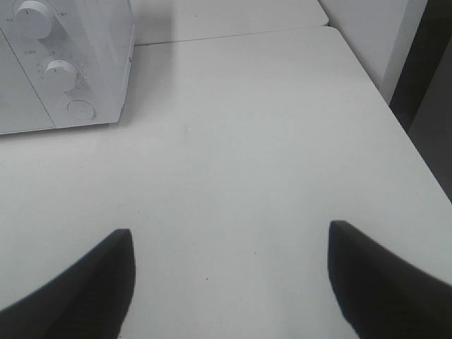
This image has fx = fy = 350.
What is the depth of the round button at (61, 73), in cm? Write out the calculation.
Real size ≈ 3.8 cm
Edges: (61, 60), (61, 90)
Size in pixels = 90 - 60 = 30 px
Distance from the camera = focal length × real size / size in pixels = 350 × 3.8 / 30 = 44.3 cm
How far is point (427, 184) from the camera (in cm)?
44.5
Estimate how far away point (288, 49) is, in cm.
67.6
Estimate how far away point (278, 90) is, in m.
0.592
